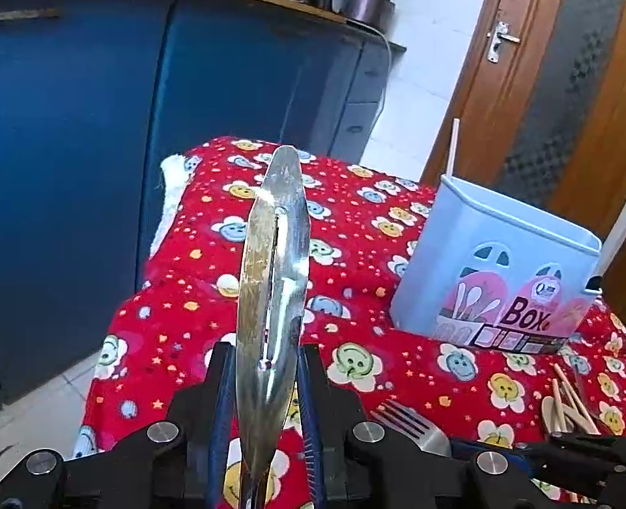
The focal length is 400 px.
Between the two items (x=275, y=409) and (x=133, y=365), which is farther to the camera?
(x=133, y=365)

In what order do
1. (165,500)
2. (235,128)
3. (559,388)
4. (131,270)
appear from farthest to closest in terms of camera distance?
(235,128)
(131,270)
(559,388)
(165,500)

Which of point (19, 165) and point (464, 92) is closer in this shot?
point (19, 165)

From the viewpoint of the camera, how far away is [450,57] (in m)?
1.448

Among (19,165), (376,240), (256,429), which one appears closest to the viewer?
(256,429)

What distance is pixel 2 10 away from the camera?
0.994ft

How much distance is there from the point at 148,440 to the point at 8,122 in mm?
532

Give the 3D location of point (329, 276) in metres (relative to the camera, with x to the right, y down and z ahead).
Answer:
(0.013, 0.018, 0.330)

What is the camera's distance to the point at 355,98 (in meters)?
1.395

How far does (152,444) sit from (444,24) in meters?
1.751

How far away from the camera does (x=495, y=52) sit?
1337mm

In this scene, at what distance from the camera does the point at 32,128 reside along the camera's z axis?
43.7 cm

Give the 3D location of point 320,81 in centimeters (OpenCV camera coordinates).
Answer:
(3.1, -50.4, 110.5)

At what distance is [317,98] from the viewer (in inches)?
45.19

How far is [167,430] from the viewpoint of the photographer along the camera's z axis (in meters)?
0.077

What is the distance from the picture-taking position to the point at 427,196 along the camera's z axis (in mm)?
556

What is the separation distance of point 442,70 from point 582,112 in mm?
614

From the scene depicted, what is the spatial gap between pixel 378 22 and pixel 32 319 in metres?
1.479

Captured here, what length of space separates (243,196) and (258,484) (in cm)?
31.7

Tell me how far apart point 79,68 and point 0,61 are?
5.03 inches

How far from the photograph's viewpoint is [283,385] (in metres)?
0.104

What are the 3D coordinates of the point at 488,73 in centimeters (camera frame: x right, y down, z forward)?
(71.8, -70.8, 138.3)
